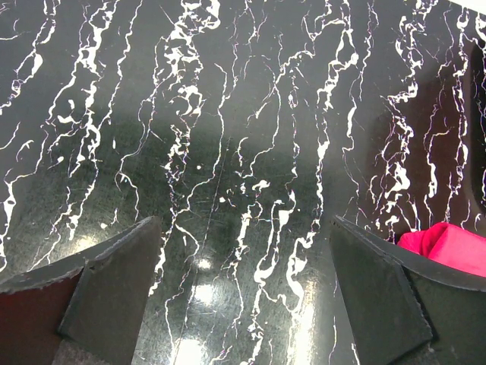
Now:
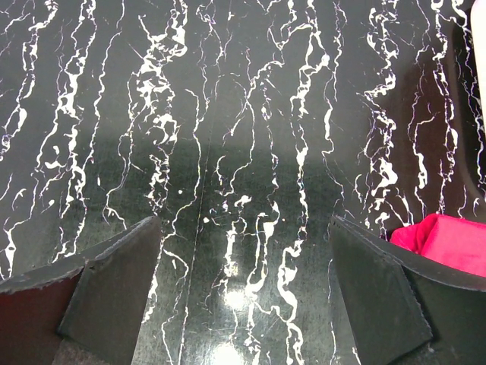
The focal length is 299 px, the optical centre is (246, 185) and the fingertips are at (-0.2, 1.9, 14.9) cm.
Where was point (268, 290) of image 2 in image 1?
[277, 278]
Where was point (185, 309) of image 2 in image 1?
[191, 288]
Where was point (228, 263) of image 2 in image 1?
[240, 246]
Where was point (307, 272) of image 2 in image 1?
[316, 265]
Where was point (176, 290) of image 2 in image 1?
[184, 267]
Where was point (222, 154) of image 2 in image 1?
[245, 135]
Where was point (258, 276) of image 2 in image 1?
[268, 263]
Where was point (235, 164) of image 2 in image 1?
[256, 147]
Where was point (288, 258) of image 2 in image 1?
[299, 249]
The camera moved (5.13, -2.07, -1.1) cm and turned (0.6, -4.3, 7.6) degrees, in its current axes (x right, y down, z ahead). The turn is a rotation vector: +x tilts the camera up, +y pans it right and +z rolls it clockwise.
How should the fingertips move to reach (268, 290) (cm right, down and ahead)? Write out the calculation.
Same point in image 1: (277, 278)
Lens distortion: small
With the camera's turn undone = (277, 278) rotated by (-0.6, 4.3, -7.6) degrees = (312, 276)
Parallax in x = 312 - 268 = 44 px
Pixels from centre = 312 - 246 = 66 px
Depth = (focal length * move right - pixels from centre * move ahead) / parallax = (299 * 5.13 - 66 * (-1.1)) / 44 = (1533.87 - (-72.6)) / 44 = 1606.47 / 44 = 36.5 cm
Right of the camera = (x - centre x) * depth / focal length = (268 - 246) * 36.5 / 299 = 2.7 cm
Down from the camera = (y - centre y) * depth / focal length = (290 - 185) * 36.5 / 299 = 12.8 cm
Offset = (right, down, depth) - fingertips = (2.7, 12.8, 36.5) - (-0.2, 1.9, 14.9) = (2.9, 10.9, 21.6) cm
Between the fingers? no
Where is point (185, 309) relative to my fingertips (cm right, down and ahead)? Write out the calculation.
Same point in image 1: (191, 288)
Lens distortion: small
With the camera's turn undone = (191, 288) rotated by (-0.6, 4.3, -7.6) degrees = (228, 295)
Parallax in x = 228 - 185 = 43 px
Pixels from centre = 228 - 246 = -18 px
Depth = (focal length * move right - pixels from centre * move ahead) / parallax = (299 * 5.13 - (-18) * (-1.1)) / 43 = (1533.87 - 19.8) / 43 = 1514.07 / 43 = 35.2 cm
Right of the camera = (x - centre x) * depth / focal length = (185 - 246) * 35.2 / 299 = -7.2 cm
Down from the camera = (y - centre y) * depth / focal length = (309 - 185) * 35.2 / 299 = 14.6 cm
Offset = (right, down, depth) - fingertips = (-7.2, 14.6, 35.2) - (-0.2, 1.9, 14.9) = (-7.0, 12.7, 20.3) cm
Between the fingers? no
